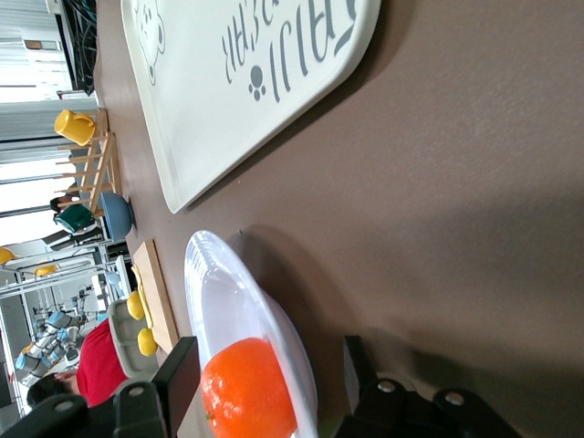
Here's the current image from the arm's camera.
Would the hand remain short of the plate at pixel [232, 310] following a 60 mm forward move along its axis? True or false?
=> true
on the wrist cam picture how far up or down is the orange from where the fingers aim
=> The gripper's vertical error to the orange, expressed in its own frame, is 52 mm down.
if the hand moves 20 mm straight ahead, does it still fall short of the orange
True or false?
=> true
Left/right offset of the orange with respect to the end effector?
=> Taken left-right from the claw, the orange is located 17 mm left.
For alignment with the plate at pixel [232, 310], what lateral step should the arm take?
=> Centering the tool tip on the plate at pixel [232, 310] calls for a sideways translation of 41 mm left.
